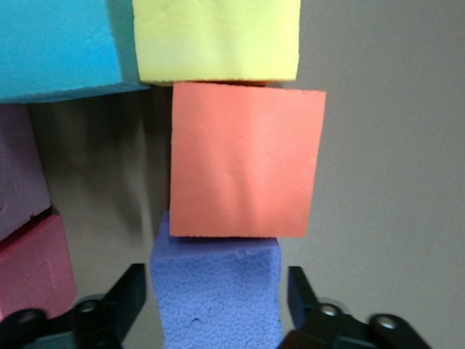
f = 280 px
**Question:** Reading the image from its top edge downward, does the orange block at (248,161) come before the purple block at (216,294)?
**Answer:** Yes.

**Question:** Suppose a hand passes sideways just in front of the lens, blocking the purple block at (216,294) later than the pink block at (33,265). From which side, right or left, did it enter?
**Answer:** Left.

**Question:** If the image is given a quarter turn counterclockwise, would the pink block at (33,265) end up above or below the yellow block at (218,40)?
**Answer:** Below.

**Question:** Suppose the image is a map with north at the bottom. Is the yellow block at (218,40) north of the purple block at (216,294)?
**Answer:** No.

